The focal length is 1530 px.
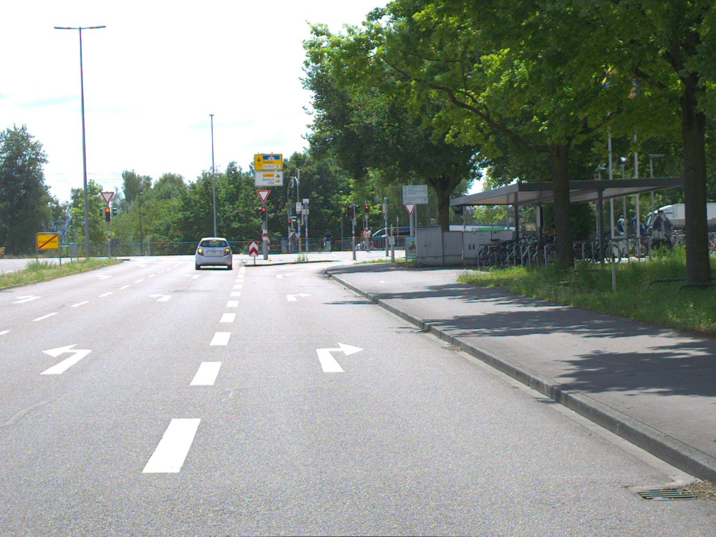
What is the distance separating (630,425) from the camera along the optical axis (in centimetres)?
1189

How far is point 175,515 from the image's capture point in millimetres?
8694

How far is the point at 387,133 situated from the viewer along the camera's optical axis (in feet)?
200

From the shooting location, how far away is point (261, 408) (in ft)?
46.5

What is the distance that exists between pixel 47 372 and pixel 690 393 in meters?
8.03

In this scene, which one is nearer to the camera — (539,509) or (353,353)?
(539,509)

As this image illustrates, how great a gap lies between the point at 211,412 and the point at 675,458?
15.8 ft

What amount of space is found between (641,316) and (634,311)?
1.00m

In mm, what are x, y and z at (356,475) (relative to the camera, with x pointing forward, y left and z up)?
(10139, 7, -1360)

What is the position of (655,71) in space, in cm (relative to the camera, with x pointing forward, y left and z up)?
(3217, -624, 410)

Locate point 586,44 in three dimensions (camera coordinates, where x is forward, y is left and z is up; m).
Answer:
(28.38, -4.24, 4.10)

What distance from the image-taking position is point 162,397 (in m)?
15.2

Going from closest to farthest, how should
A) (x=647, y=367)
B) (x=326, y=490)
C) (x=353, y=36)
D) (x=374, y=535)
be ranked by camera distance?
(x=374, y=535) < (x=326, y=490) < (x=647, y=367) < (x=353, y=36)

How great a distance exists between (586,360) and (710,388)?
3.49 m

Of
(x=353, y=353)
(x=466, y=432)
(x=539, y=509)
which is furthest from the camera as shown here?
(x=353, y=353)

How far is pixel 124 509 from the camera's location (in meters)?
8.88

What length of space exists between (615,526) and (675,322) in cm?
1428

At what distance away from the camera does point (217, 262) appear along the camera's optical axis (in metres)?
71.3

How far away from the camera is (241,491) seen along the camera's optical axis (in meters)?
9.58

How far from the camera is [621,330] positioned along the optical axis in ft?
71.7

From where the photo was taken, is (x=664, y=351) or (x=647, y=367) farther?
(x=664, y=351)

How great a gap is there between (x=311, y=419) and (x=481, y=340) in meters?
8.48

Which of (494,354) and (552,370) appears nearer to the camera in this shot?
(552,370)
